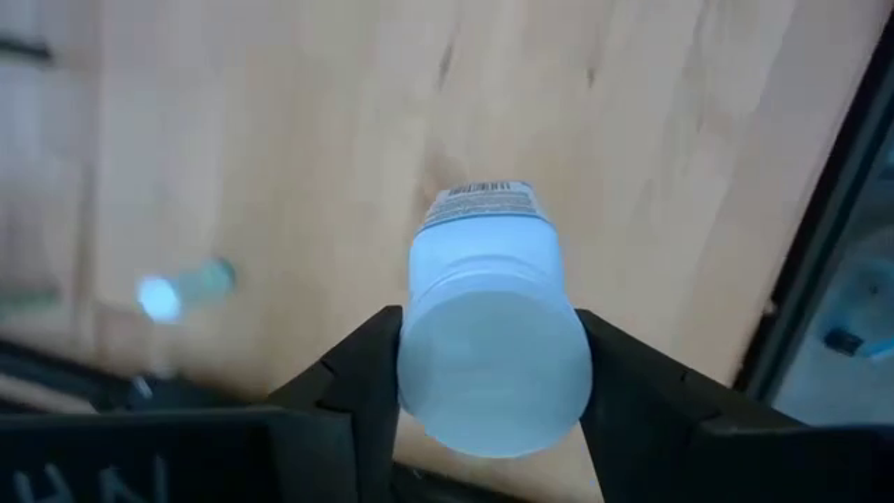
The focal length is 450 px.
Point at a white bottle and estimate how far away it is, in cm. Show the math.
Pixel: (495, 363)
Opposite edges: (404, 319), (577, 319)
Size in pixels = 577 - 404 = 173 px
Physical size: about 3.3 cm
Depth = focal length * physical size / size in pixels = 450 * 3.3 / 173 = 8.6 cm
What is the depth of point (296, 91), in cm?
30.0
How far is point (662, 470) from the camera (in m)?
0.066
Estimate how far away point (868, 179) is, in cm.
25.8
